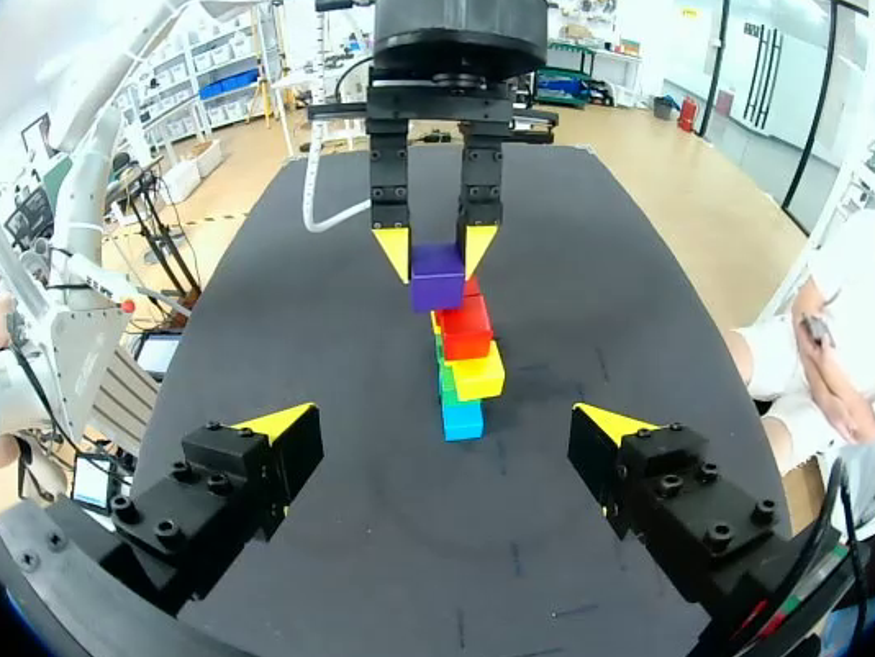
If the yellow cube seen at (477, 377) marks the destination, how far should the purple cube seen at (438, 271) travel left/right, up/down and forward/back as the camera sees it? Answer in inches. right by 0.9 inches / down by 2.7 inches / forward by 0.9 inches
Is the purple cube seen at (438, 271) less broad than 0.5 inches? no
